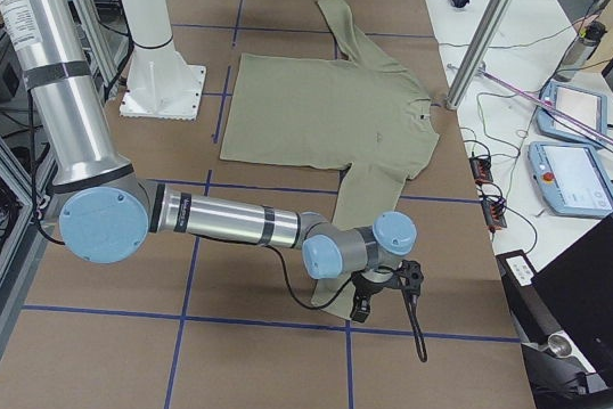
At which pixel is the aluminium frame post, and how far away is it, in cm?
(452, 95), 138.4 cm
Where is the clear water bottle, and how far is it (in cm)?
(587, 40), 156.2 cm
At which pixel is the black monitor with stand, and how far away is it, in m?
(571, 319), 0.930 m
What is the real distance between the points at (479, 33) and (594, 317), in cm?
80.0
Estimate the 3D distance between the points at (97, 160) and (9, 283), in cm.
172.7
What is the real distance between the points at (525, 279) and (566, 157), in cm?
57.1
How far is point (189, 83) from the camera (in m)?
1.446
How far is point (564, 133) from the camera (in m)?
1.479
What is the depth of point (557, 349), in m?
1.056
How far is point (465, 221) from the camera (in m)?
1.182
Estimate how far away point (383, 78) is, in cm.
152.5
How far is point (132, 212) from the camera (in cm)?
59.4
